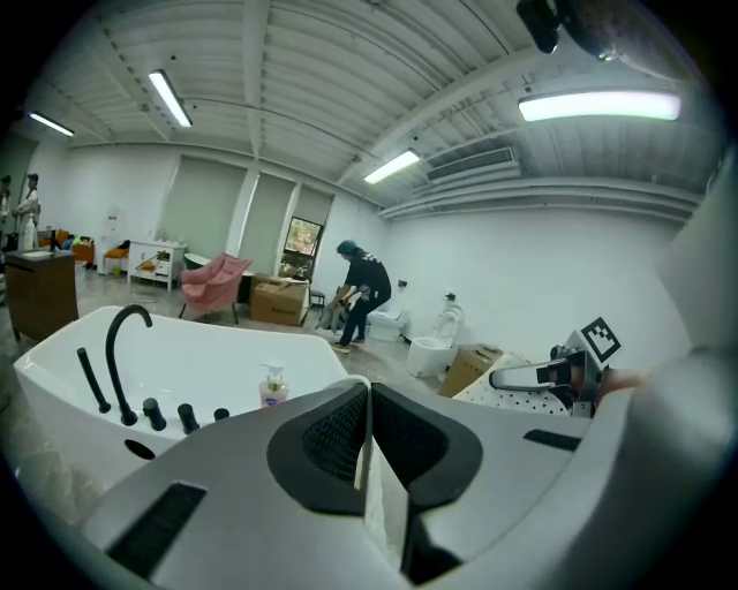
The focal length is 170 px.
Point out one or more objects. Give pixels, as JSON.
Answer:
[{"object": "mat", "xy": [371, 491]}]

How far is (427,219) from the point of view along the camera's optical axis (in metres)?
3.214

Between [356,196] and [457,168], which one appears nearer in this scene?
[457,168]

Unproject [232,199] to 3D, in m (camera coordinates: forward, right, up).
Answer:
(2.669, -2.669, 1.920)

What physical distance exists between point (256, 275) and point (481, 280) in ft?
11.730

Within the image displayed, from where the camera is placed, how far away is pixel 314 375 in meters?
0.764

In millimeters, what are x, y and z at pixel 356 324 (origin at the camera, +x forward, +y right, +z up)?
(2202, -137, -353)

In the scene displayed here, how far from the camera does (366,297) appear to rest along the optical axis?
201.2 cm

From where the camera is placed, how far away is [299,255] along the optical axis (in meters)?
3.697

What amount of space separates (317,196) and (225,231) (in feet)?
6.810

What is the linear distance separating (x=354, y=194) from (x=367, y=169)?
100.5cm

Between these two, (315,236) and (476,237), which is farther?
(315,236)

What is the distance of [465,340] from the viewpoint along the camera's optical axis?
7.449 feet

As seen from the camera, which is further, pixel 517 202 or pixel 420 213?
pixel 420 213

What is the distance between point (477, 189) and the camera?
1.842 meters

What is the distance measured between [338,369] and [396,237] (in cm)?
365.8

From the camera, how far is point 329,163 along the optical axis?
9.162 ft

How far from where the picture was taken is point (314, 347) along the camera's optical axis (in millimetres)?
1014
